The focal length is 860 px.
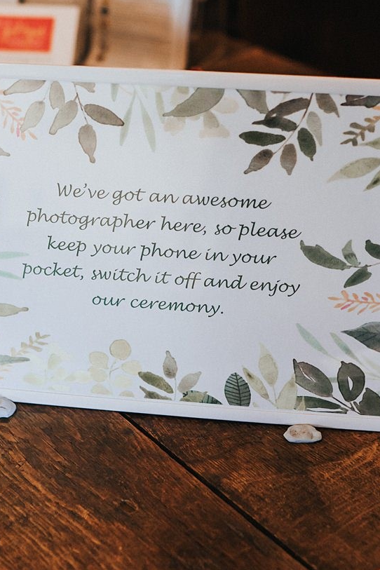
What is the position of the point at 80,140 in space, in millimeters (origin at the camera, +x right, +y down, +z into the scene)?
(-97, -127, 749)

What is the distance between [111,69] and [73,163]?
3.4 inches

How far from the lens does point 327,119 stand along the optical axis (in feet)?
2.39

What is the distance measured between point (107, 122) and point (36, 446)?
0.99ft

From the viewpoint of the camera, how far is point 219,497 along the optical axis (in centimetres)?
75

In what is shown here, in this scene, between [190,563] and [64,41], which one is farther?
[64,41]

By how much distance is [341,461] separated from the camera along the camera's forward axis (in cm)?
78

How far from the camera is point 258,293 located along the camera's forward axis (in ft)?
2.53

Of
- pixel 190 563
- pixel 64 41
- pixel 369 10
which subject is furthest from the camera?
pixel 369 10

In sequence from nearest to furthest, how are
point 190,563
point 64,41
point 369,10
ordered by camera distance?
point 190,563
point 64,41
point 369,10

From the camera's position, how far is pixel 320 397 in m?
0.79

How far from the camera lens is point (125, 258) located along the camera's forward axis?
0.78 m

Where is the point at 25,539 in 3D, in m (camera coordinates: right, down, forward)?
(-0.14, 0.21, 0.70)

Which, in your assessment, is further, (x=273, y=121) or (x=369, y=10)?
(x=369, y=10)

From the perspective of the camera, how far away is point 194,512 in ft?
2.40

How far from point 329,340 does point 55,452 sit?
10.5 inches

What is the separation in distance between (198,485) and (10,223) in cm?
29

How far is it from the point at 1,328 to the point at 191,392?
0.19 metres

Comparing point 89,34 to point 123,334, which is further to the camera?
point 89,34

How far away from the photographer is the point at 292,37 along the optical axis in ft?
9.42

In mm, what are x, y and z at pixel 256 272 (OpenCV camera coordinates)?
(60, -11, 767)

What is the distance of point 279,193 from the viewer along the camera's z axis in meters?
0.75

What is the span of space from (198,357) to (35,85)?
28 centimetres
